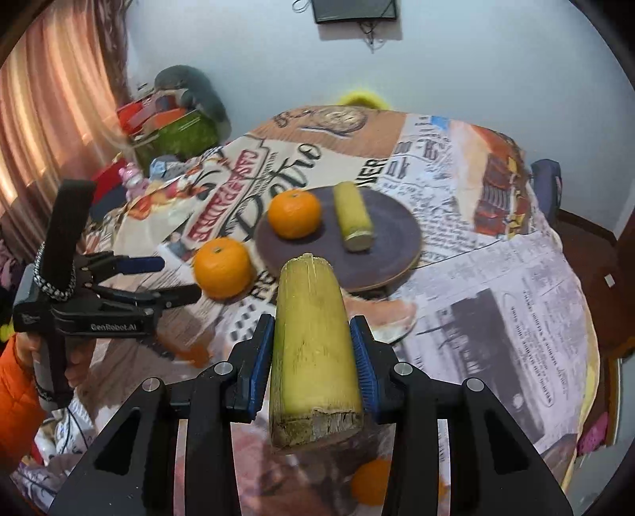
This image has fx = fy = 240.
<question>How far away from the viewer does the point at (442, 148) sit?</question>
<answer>about 379 millimeters</answer>
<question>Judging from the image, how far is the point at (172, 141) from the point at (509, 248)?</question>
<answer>about 1579 millimeters</answer>
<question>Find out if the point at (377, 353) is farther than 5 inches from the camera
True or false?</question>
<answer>false</answer>
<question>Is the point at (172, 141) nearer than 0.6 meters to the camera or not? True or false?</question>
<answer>false</answer>
